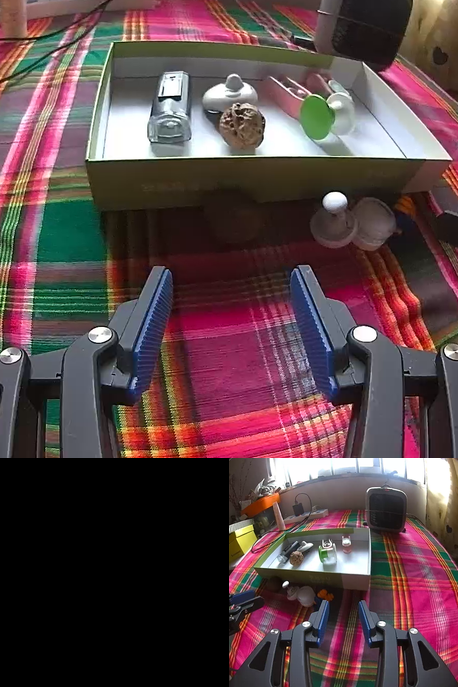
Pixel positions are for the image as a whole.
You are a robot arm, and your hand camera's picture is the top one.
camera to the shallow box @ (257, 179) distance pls 15.8 centimetres from the camera.
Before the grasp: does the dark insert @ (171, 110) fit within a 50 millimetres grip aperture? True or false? true
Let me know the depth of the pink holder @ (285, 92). Roughly 23.9 centimetres.
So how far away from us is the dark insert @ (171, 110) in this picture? Maybe 18.5 centimetres.
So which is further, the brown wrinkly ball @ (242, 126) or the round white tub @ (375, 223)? My answer is the brown wrinkly ball.
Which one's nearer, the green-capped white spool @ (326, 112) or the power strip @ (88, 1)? The green-capped white spool.
